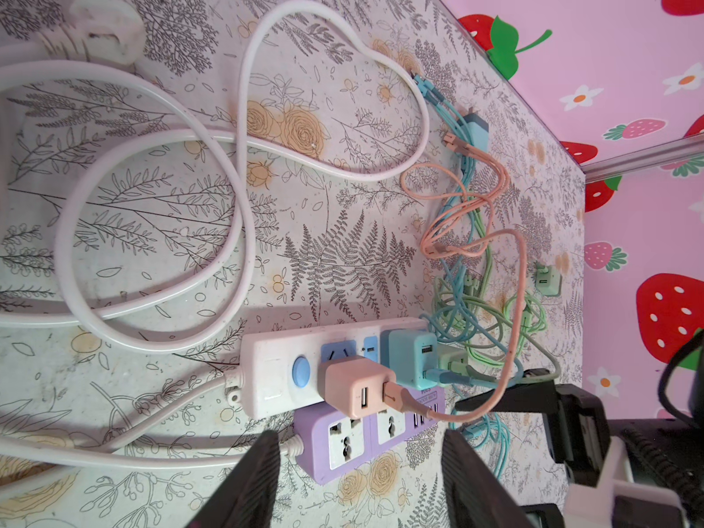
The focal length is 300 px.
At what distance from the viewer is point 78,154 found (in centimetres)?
17.7

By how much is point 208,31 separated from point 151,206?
4.99 inches

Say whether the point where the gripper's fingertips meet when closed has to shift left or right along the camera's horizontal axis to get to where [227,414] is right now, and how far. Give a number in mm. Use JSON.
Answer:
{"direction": "left", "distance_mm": 92}

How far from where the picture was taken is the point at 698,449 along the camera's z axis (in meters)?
0.186

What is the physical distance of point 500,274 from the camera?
450 mm

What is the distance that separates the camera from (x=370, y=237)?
30.0 cm

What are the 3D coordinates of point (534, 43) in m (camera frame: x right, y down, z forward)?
(0.285, -0.319, 0.463)

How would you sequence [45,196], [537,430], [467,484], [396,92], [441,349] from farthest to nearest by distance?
[537,430] > [396,92] > [441,349] > [45,196] > [467,484]

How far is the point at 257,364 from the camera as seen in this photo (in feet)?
0.647

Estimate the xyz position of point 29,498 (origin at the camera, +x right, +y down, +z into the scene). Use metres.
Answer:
(-0.169, 0.115, 0.155)

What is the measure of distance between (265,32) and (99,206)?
0.547ft

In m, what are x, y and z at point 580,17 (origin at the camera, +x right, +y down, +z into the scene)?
(0.323, -0.324, 0.420)

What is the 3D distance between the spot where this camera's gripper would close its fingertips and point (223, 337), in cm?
15.5

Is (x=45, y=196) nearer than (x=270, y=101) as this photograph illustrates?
Yes

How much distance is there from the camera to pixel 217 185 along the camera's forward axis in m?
0.219

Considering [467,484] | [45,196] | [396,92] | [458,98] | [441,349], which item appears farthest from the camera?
[458,98]

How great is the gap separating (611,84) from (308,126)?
1.910 ft

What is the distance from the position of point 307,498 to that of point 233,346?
0.141 metres

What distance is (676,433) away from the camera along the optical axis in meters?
0.197

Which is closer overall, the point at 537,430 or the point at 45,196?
the point at 45,196

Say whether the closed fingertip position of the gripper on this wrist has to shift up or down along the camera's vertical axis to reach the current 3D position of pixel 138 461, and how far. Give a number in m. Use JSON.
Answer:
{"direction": "down", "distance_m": 0.051}

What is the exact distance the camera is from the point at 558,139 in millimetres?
662

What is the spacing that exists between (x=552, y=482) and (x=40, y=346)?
744 mm

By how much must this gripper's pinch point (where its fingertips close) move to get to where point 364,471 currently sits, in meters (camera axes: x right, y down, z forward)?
(0.010, 0.134, 0.188)

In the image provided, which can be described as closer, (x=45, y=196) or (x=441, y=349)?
(x=45, y=196)

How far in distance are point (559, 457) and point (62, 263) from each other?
0.356 metres

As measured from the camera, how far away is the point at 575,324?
633mm
